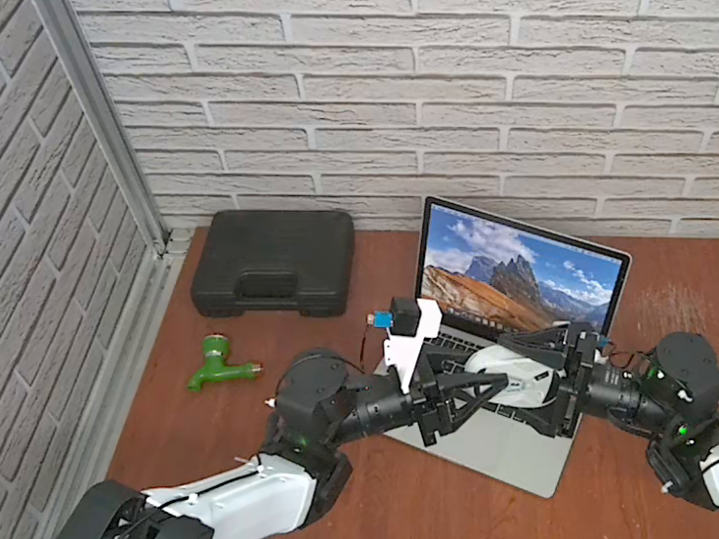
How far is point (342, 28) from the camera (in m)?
0.975
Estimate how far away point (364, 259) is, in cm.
121.7
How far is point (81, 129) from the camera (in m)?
1.030
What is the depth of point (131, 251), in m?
1.200
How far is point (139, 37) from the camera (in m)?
0.979
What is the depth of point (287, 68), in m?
1.018
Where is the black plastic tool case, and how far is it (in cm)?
(250, 254), 113.1 cm
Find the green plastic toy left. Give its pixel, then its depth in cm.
(217, 366), 104.3 cm
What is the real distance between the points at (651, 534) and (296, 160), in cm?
77.4
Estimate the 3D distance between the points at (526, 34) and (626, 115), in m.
0.213
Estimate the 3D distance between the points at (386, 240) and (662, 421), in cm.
64.7
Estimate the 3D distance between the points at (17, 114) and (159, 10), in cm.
22.9
